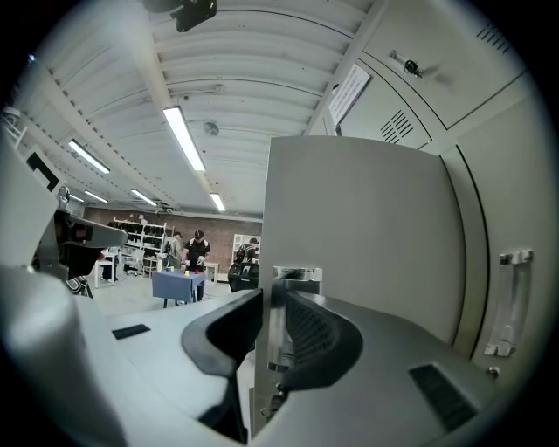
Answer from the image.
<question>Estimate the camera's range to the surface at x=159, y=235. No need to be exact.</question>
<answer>That's 370 cm.</answer>
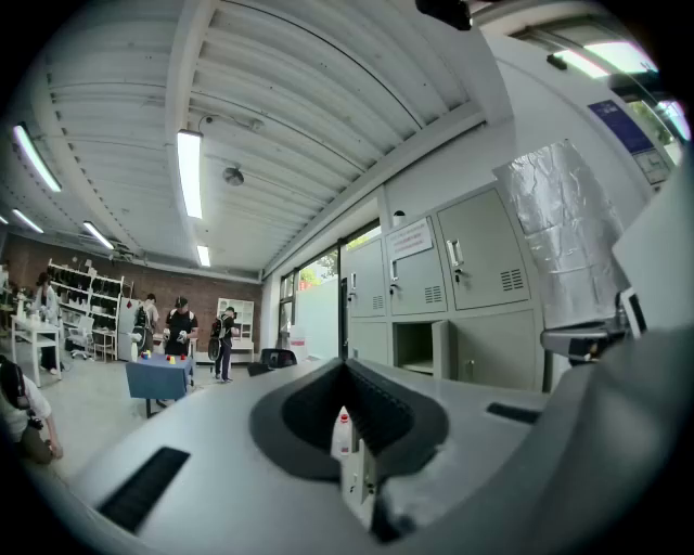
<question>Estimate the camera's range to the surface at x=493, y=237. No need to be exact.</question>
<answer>That's 44 cm.</answer>
